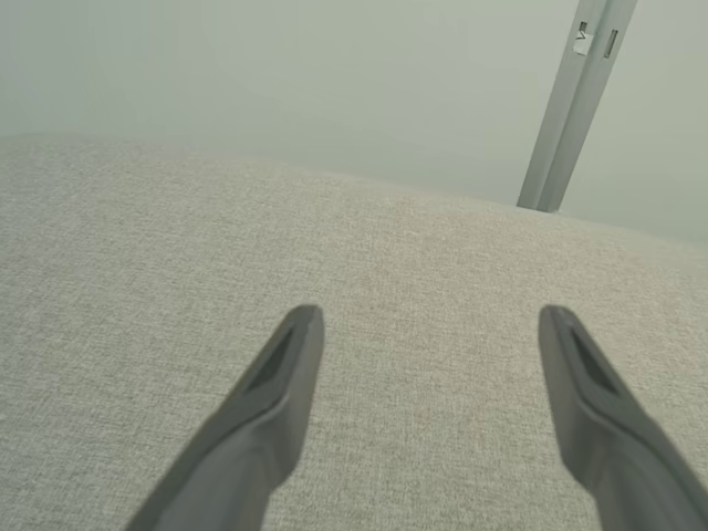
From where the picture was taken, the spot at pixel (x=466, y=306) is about three hundred one millimetres away.
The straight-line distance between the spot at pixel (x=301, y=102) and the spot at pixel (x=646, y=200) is four hundred eighty-six millimetres.
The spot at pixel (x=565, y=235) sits four hundred six millimetres from the camera.
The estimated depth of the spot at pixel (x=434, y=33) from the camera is six hundred twenty-five millimetres.
